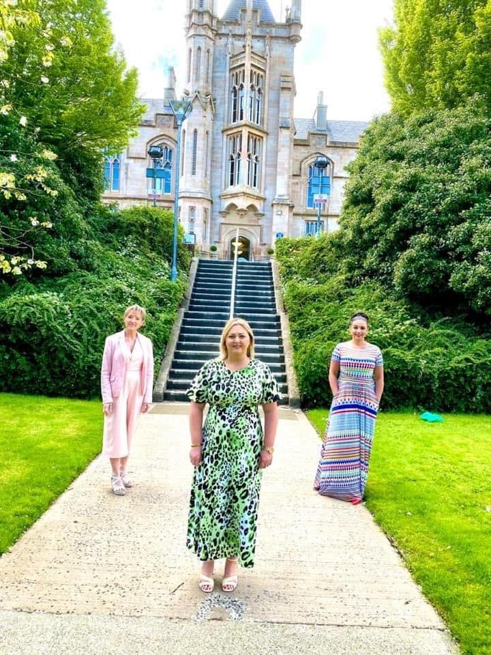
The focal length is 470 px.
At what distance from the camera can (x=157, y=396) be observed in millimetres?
9852

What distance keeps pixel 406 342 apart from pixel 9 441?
780 cm

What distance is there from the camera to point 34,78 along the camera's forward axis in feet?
49.9

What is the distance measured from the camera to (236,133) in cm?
3111

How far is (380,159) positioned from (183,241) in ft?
24.5

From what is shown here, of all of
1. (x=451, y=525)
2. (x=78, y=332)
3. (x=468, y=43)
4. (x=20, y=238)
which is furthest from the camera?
(x=468, y=43)

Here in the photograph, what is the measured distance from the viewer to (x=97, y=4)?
17328 millimetres

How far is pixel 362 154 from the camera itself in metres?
15.9

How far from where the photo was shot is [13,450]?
5.88 metres

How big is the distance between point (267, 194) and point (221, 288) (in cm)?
1821

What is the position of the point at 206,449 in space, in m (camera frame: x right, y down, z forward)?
(-0.26, 0.82, 3.18)

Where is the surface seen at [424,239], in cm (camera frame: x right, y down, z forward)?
(437, -214, 1155)

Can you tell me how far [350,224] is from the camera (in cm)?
1440

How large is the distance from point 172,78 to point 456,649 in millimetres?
45417

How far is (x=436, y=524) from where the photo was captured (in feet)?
14.1

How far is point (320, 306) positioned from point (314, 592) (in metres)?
9.97

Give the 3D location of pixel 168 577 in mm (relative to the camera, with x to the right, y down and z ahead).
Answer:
(-543, 1754, 3320)

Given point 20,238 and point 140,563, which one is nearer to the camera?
point 140,563

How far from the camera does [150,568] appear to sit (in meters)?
3.44

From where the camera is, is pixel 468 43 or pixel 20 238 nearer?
pixel 20 238

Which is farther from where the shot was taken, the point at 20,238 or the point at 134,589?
the point at 20,238

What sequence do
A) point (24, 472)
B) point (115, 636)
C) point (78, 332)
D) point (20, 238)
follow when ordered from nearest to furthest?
1. point (115, 636)
2. point (24, 472)
3. point (78, 332)
4. point (20, 238)

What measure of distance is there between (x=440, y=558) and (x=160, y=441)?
4.30m
